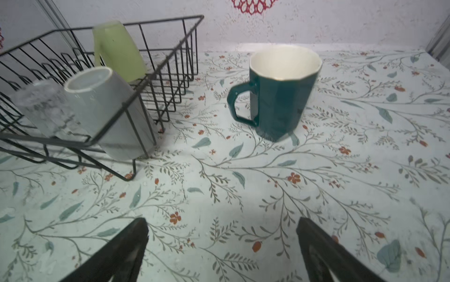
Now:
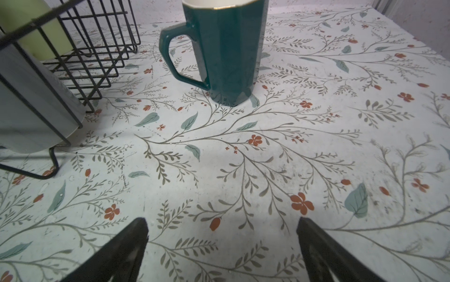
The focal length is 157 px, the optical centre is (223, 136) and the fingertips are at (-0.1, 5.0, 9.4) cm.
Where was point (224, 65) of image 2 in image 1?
[275, 114]
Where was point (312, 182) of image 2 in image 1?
[345, 228]
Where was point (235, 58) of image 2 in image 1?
[285, 111]
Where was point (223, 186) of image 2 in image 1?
[264, 215]
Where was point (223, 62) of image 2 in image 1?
[275, 112]
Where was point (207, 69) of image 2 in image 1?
[259, 113]
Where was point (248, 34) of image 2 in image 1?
[300, 97]
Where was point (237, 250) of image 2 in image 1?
[275, 274]
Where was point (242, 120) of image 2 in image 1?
[283, 156]
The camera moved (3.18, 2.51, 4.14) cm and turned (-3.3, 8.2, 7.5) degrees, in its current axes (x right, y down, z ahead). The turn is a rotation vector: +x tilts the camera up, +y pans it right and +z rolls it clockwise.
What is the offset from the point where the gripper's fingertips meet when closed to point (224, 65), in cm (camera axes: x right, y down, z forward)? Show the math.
In image 1: (275, 114)
Lens distortion: small, but non-square pixels can throw off triangulation
Depth ≈ 16.5 cm
Right of the camera ≈ 0.2 cm
Down from the camera ≈ -7.0 cm
From the fingertips = (right, down, depth) − fingertips = (0.2, -7.0, 16.5) − (-0.1, 5.0, 9.4) = (0.3, -12.0, 7.1) cm
Is that point where the fingertips would close? no
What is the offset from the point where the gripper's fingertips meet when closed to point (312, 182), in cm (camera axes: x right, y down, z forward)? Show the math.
In image 1: (345, 228)
Lens distortion: small, but non-square pixels can throw off triangulation
Depth ≈ 15.3 cm
Right of the camera ≈ 8.6 cm
Down from the camera ≈ 4.1 cm
From the fingertips = (right, down, depth) − fingertips = (8.6, 4.1, 15.3) − (-0.1, 5.0, 9.4) = (8.7, -0.9, 5.9) cm
Is that point where the fingertips would close? no
